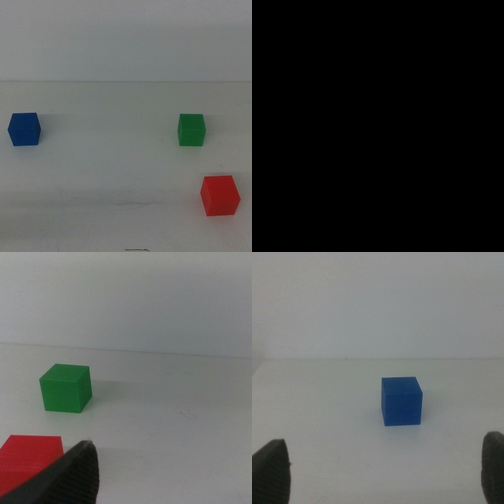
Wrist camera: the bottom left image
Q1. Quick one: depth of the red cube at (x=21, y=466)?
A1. 27.0 centimetres

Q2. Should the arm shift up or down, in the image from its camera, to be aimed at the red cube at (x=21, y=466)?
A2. down

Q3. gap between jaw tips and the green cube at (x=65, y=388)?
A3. 34.3 centimetres

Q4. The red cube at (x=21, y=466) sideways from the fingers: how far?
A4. left 13.9 centimetres

